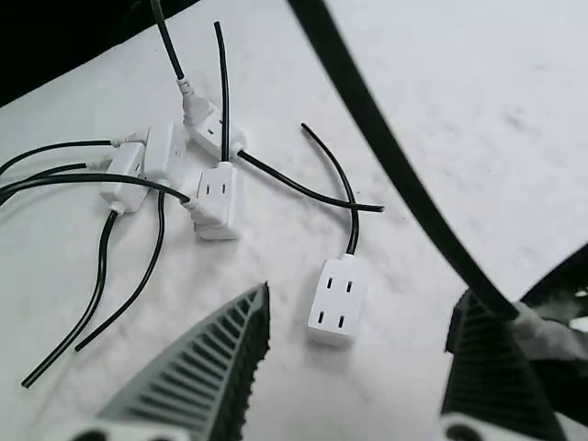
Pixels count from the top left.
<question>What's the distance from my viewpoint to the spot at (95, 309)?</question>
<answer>0.287 meters.</answer>
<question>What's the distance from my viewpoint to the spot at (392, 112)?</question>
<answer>0.327 meters.</answer>
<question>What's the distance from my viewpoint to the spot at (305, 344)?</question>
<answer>0.251 meters.</answer>
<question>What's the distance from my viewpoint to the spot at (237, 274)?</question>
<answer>0.282 meters.</answer>
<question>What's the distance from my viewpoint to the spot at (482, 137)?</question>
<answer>0.300 meters.</answer>
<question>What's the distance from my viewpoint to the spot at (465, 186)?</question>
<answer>0.283 meters.</answer>
